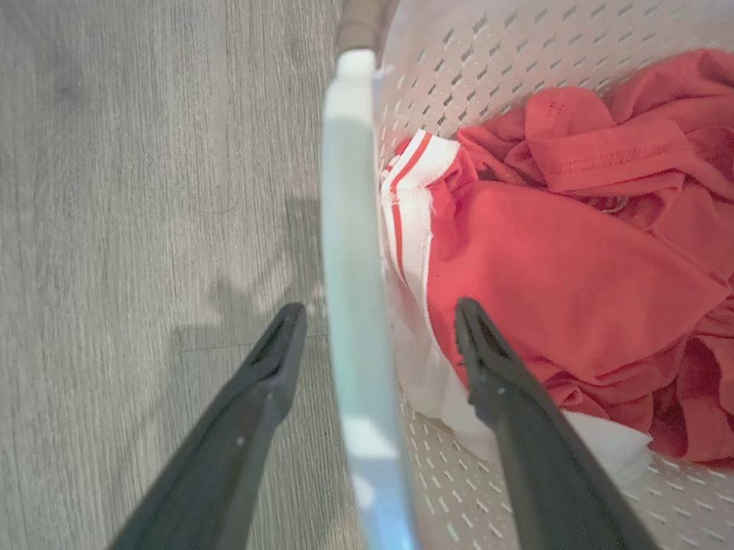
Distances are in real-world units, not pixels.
<question>dist the point at [643, 223] to the point at [671, 220]? Tell me briefly.</question>
<answer>16 millimeters or so.</answer>
<question>What's the range from the camera to the clothes at [592, 267]? Tell me briefly.</question>
<answer>It's 166 millimeters away.</answer>
<question>What's the range from the camera to the floor at [57, 230]? Tell me briefly.</question>
<answer>Close to 231 millimeters.</answer>
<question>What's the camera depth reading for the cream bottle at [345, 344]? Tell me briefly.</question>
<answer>The camera can't see the cream bottle from here.</answer>
